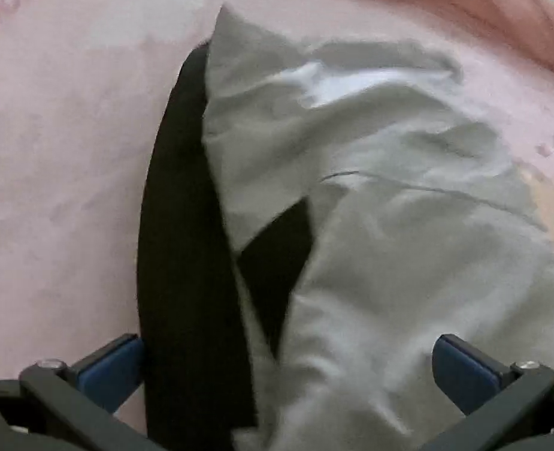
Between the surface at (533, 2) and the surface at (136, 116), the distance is 93.4 cm.
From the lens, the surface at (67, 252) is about 18.2 cm away.
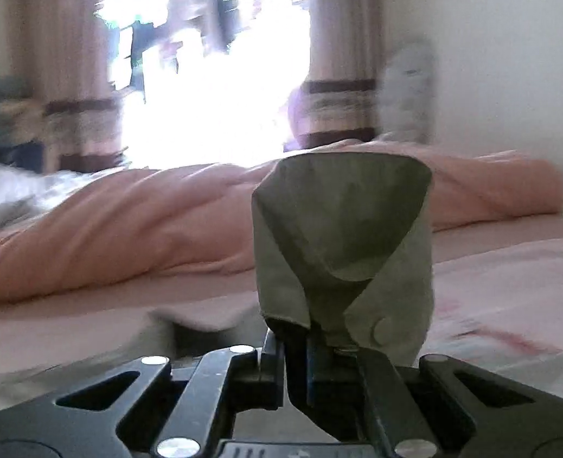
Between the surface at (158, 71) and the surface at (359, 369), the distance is 298.0 cm.
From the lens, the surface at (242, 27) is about 257.7 cm away.
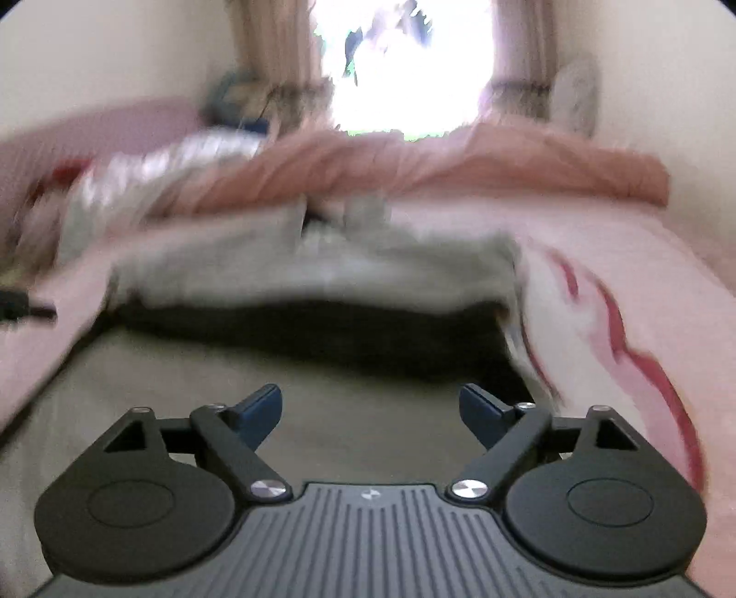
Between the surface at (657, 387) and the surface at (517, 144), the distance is 67.4 cm.
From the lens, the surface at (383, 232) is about 40.1 cm away.
